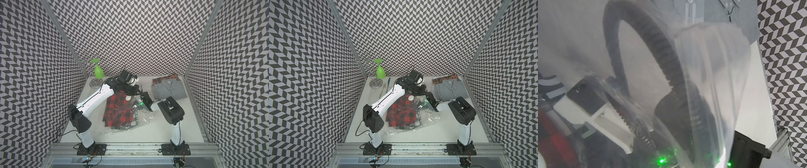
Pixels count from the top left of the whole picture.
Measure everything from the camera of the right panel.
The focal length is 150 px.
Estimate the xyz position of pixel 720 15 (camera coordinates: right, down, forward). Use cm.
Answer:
(12.8, -16.3, 38.5)

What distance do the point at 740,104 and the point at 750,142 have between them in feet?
1.18

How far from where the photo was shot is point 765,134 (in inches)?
21.73

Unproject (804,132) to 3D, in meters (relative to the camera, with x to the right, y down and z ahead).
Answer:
(0.553, 0.190, 0.524)

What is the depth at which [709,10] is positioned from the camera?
1.138 ft

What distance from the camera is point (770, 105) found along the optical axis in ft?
1.92

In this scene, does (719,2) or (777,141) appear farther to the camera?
(777,141)

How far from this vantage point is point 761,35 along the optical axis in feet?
1.77

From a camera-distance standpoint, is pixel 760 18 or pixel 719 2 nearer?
pixel 719 2

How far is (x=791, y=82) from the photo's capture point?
502 mm

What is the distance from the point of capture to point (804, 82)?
0.46 metres

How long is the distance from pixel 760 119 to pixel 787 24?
13.14 inches

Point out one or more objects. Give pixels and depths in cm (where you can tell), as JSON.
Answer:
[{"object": "pale sign", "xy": [690, 10], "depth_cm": 30.9}, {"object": "bag", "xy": [710, 81]}]

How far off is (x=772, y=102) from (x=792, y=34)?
0.28 meters

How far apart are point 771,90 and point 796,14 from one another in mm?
276

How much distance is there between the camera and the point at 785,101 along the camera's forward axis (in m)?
0.55

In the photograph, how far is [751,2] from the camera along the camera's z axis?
48.1cm
